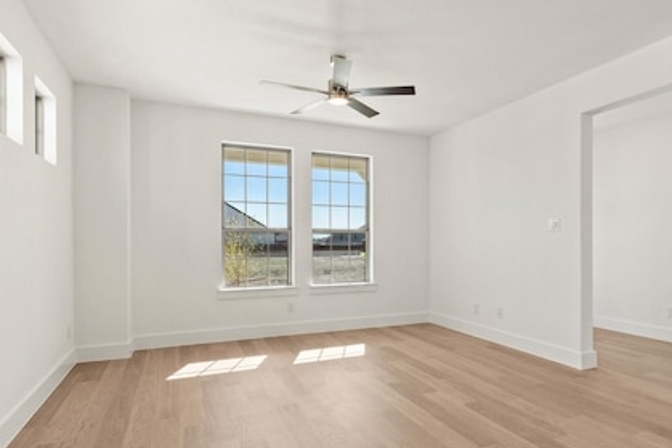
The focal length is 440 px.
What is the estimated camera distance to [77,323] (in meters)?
4.79

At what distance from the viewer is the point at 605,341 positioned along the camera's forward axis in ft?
16.9

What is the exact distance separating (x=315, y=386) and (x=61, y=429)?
1.81 meters

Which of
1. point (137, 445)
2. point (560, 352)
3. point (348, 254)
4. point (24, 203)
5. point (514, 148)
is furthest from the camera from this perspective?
point (348, 254)

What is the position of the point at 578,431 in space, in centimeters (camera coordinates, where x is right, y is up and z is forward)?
(159, -135, 273)

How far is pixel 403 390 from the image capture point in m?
3.61

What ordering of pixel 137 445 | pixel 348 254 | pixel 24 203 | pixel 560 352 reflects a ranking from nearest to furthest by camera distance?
pixel 137 445, pixel 24 203, pixel 560 352, pixel 348 254

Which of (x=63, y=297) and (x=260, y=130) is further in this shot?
(x=260, y=130)

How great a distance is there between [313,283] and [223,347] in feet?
4.78

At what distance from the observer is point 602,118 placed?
5.58 metres

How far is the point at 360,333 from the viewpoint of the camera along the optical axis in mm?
5981

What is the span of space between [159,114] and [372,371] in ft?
12.8

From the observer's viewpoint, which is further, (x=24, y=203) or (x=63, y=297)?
(x=63, y=297)

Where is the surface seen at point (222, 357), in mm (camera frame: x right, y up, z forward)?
(-1221, -1459, 4879)

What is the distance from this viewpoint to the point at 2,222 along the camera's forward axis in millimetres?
2835

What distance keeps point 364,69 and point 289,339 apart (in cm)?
339

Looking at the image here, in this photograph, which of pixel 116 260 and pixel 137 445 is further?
pixel 116 260

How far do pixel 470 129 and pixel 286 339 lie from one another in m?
3.72

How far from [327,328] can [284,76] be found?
3355 mm

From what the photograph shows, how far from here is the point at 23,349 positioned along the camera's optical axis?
316 cm

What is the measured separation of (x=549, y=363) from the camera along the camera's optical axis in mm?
4282

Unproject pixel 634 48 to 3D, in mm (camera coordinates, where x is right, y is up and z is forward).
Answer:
(2534, 1478, 3577)

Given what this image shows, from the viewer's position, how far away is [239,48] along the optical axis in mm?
3831
